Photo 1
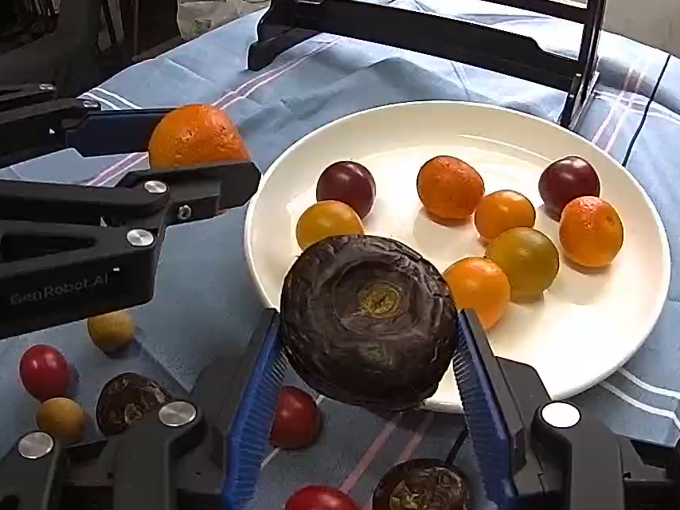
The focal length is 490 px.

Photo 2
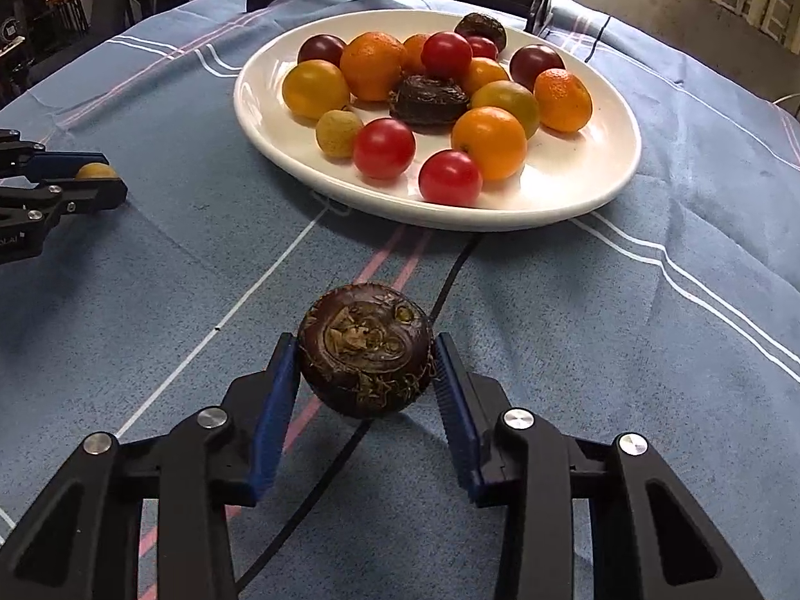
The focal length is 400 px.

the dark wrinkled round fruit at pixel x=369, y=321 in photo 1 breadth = 4.3 cm
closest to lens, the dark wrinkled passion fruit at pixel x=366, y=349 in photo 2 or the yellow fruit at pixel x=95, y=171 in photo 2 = the dark wrinkled passion fruit
